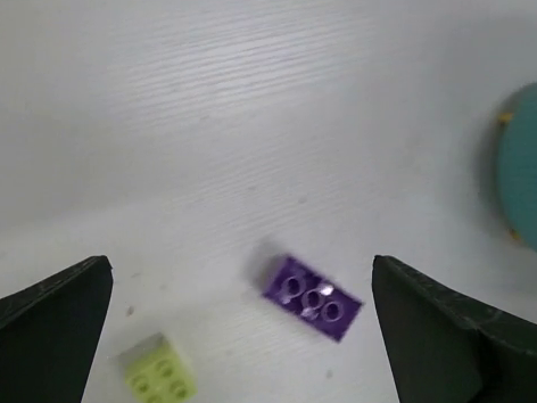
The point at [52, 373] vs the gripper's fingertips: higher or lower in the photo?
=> lower
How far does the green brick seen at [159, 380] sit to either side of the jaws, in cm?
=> 5.1 centimeters left
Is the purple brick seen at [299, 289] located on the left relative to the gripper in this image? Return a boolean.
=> false
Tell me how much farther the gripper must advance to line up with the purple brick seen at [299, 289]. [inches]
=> 2.3 inches
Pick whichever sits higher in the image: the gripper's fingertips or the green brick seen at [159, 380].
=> the gripper's fingertips
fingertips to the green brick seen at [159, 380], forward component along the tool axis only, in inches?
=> 0.3 inches
